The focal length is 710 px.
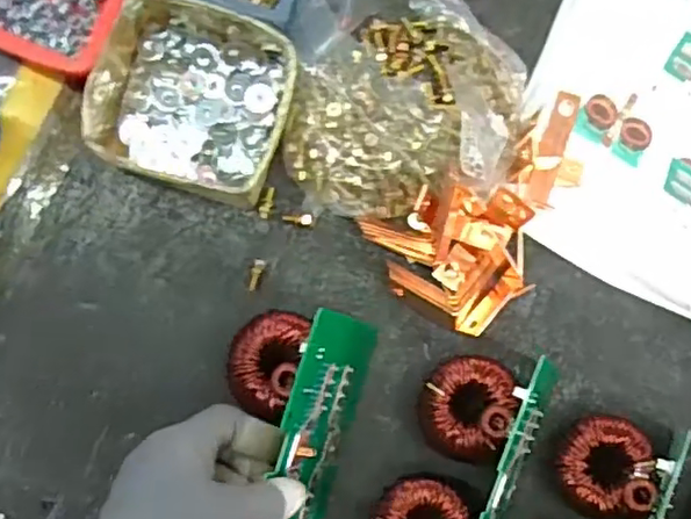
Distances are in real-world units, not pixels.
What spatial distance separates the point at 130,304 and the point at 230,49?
18.1 centimetres

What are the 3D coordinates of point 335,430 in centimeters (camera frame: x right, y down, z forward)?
(-0.6, 11.2, 45.5)

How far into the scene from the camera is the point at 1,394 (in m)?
0.474

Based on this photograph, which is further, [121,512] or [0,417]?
[0,417]

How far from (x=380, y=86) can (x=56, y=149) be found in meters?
0.221

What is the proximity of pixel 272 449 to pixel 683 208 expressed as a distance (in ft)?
1.100

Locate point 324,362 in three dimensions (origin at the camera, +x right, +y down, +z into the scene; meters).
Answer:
(-0.011, 0.062, 0.418)

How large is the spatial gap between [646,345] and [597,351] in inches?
1.45

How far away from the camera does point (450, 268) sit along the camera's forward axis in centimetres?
48.9

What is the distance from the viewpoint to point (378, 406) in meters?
0.483

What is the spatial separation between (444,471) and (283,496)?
0.142 meters

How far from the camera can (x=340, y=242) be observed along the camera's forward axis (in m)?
0.501

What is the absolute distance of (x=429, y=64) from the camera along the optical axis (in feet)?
1.642

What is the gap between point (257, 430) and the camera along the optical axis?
1.360ft

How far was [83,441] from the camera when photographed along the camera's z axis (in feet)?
1.543

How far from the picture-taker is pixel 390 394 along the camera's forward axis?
0.483m

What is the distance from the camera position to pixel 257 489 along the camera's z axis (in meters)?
0.374

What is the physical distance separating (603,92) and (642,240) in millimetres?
111

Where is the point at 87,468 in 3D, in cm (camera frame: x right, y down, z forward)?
(-16.7, 13.8, 46.9)
